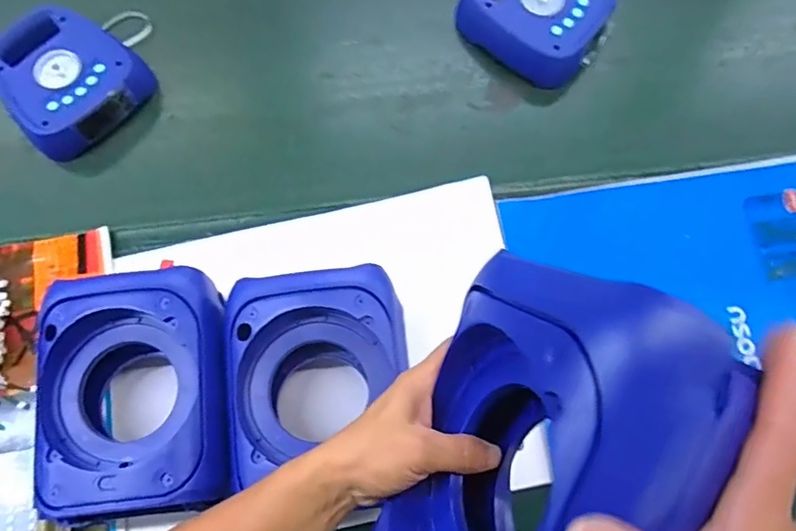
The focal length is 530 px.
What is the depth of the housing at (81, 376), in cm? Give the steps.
Endpoints: (132, 273), (132, 516)
Real size: about 23.9 cm
Size in pixels = 516 - 273 = 243 px
Distance from the camera = focal length * real size / size in pixels = 530 * 23.9 / 243 = 52.1 cm
